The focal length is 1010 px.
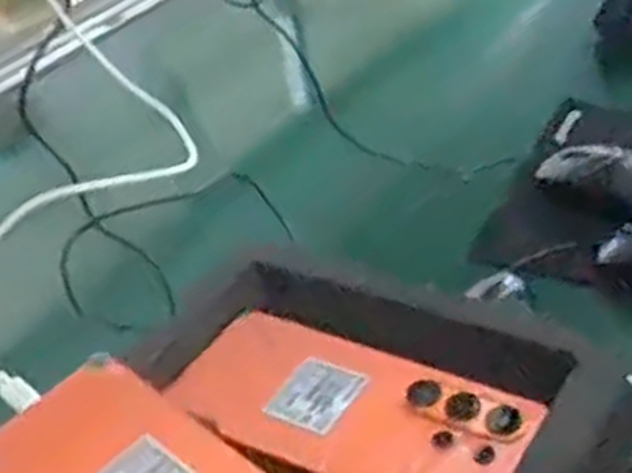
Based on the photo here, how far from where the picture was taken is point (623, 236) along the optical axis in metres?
0.672

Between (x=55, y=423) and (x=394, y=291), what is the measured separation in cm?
17.3

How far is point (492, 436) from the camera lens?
43.2 centimetres

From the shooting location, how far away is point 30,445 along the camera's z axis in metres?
0.433

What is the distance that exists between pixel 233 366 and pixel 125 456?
32.7 centimetres

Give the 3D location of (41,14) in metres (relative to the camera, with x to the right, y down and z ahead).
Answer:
(-0.369, -0.298, 1.446)

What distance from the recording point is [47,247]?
2.201ft

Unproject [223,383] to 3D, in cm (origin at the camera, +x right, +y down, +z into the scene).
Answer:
(-6.7, 10.8, 74.8)

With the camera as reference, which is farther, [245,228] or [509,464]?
[245,228]

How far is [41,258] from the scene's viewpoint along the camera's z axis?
2.197 ft

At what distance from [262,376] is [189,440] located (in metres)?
0.323

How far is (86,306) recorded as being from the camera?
2.207 ft

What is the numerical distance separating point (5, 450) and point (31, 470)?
17mm

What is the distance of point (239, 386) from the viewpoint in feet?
2.456

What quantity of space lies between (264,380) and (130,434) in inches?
12.60

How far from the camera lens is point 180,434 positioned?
43.0 centimetres

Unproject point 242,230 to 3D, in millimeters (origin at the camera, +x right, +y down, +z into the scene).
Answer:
(-52, -4, 734)

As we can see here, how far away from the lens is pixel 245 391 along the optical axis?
0.748 m

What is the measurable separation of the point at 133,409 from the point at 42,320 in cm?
24.4

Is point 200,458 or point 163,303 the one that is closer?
point 200,458
